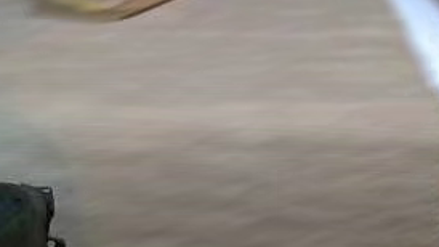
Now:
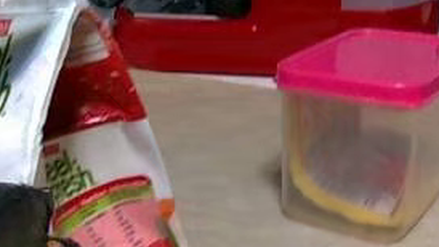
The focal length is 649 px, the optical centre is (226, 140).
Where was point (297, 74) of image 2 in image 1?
out of view
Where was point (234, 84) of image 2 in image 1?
out of view
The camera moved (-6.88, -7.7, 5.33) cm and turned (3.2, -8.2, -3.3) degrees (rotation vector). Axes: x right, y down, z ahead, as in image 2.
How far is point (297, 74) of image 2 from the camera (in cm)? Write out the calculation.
In image 1: out of view, so can't triangulate
Depth ≈ 24.8 cm
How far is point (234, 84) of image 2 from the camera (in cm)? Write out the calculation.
In image 1: out of view, so can't triangulate
Depth ≈ 44.9 cm
